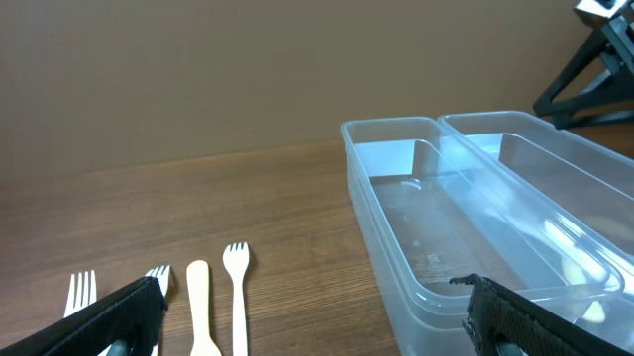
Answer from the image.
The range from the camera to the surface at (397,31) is 0.570 metres.
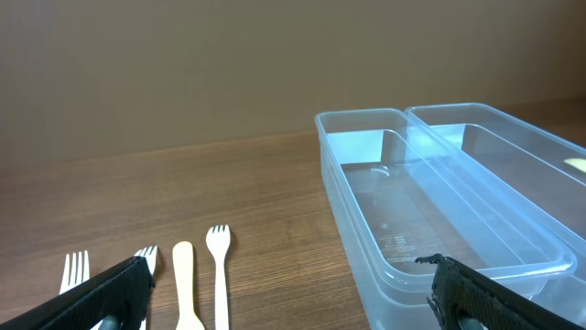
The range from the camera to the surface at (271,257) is 0.335 metres.
